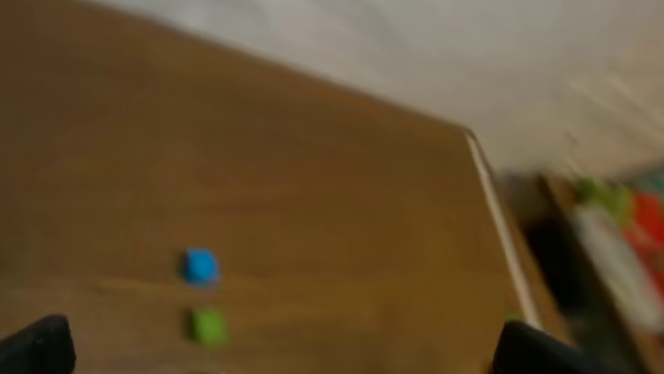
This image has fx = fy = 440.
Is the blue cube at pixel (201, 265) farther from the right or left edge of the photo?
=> Right.
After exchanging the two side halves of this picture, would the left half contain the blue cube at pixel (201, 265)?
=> No.
